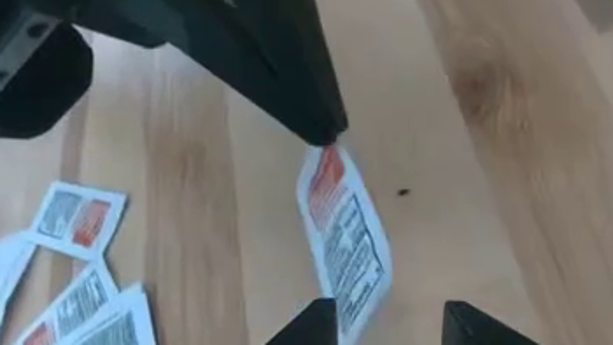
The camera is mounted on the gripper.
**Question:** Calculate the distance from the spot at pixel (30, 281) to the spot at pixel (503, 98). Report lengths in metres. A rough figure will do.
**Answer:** 0.22 metres

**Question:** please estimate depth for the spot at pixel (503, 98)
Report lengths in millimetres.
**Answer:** 170 millimetres

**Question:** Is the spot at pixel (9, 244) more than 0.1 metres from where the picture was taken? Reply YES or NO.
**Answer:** YES

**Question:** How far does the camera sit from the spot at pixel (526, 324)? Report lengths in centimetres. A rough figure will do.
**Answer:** 14 centimetres

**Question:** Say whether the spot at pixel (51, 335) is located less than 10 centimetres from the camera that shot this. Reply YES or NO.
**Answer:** NO

